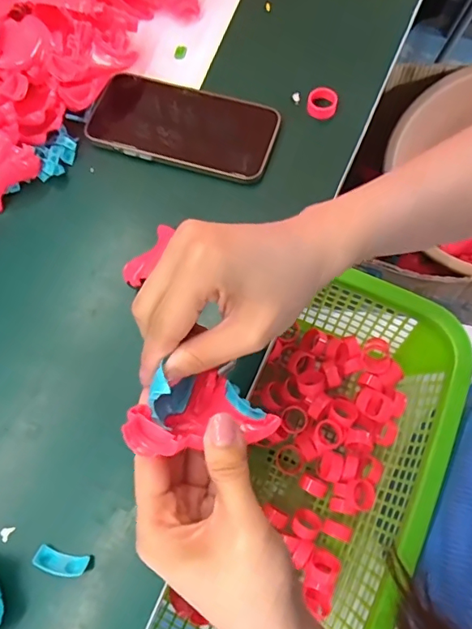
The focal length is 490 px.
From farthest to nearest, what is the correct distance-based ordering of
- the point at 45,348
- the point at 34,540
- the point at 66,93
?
the point at 66,93 → the point at 45,348 → the point at 34,540

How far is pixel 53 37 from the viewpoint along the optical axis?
1.392ft

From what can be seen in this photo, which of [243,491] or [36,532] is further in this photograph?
[36,532]

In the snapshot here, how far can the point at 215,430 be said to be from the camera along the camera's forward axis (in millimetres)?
239

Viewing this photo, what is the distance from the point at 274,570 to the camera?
22.0 centimetres

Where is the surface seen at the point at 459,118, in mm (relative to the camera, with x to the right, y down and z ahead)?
(372, -326, 817)

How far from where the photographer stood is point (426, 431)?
0.399 metres

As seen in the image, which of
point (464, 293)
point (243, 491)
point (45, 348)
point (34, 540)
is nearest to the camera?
point (243, 491)

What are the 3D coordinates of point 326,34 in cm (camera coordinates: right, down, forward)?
(9.9, -30.8, 53.9)

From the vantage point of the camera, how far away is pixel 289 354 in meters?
0.489

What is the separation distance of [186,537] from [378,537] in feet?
0.757

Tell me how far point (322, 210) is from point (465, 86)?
2.173 ft

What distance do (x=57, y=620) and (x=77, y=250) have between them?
0.860 feet

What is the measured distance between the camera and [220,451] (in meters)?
0.236

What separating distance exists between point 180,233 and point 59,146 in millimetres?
246

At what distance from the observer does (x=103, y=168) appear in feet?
1.389

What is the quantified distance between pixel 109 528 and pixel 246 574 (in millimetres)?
135

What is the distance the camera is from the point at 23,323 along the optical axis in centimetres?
37.8

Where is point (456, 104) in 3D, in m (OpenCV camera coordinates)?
(0.361, -0.342, 0.802)

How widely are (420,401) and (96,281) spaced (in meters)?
0.292

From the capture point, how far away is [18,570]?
318 mm

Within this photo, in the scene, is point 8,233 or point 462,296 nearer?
point 8,233

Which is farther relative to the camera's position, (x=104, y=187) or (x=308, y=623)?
(x=104, y=187)
